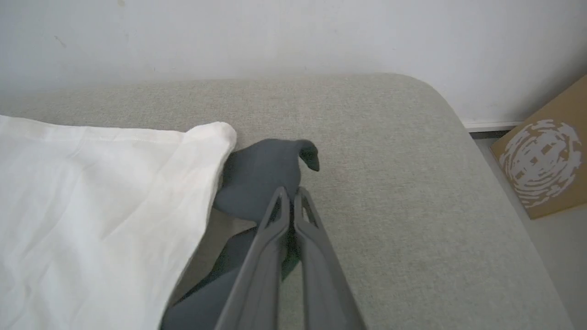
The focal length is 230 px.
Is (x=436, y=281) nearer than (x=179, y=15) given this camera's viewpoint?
Yes

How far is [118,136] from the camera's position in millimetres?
222

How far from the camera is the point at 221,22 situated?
1.121ft

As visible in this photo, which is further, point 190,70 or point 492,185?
point 190,70

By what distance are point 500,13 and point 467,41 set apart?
0.059 meters

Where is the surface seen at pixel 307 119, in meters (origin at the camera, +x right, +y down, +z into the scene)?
(0.018, -0.052, 0.260)

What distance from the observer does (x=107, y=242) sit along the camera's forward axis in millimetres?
165

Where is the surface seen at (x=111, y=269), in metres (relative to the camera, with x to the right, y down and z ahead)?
(-0.127, 0.075, 0.155)

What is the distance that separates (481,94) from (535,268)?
0.502 meters

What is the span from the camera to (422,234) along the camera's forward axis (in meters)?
0.198

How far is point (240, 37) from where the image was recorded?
36.5 cm

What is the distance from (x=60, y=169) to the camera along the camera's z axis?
19.7 cm

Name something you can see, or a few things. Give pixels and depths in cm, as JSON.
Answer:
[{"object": "cardboard box", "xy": [541, 160], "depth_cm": 55.1}]

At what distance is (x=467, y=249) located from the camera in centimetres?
19.6

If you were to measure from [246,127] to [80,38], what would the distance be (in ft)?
1.090

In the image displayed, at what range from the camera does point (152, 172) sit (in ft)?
0.646

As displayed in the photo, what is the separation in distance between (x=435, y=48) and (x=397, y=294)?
1.462ft

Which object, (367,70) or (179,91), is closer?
(179,91)
